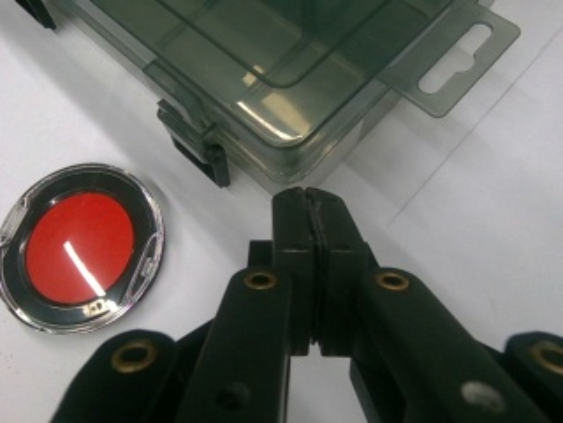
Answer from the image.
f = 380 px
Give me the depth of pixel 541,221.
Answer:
about 13.4 cm
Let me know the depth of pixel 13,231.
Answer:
about 13.4 cm
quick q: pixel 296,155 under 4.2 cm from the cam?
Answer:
no
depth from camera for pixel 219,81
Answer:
about 15.8 cm
